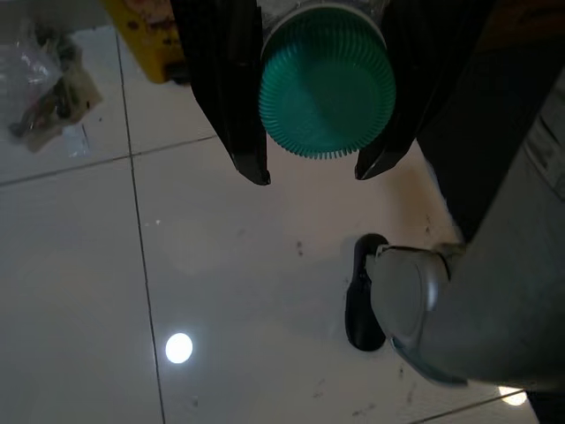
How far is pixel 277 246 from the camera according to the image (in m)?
0.63

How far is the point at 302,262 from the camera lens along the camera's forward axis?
0.62 m

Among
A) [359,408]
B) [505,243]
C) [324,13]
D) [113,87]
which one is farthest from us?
[113,87]

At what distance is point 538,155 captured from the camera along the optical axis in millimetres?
144

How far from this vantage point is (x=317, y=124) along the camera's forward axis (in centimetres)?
7.4

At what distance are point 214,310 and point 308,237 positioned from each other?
210mm

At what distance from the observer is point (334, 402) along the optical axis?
56.5cm

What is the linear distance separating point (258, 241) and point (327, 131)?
0.56 meters

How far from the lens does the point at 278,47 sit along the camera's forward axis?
0.07 m

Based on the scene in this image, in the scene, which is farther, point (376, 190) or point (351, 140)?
point (376, 190)

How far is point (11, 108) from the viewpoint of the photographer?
620mm

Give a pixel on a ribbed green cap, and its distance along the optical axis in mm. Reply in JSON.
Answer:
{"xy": [324, 81], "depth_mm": 68}

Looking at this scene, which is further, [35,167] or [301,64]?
[35,167]

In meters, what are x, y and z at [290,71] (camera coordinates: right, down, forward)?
(0.002, -0.029, 0.068)

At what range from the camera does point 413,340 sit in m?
0.27

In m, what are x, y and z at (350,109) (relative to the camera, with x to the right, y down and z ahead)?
(0.014, -0.022, 0.072)

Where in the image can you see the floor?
(79, 291)

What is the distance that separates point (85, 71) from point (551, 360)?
2.791 ft

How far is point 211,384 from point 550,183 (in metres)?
0.57
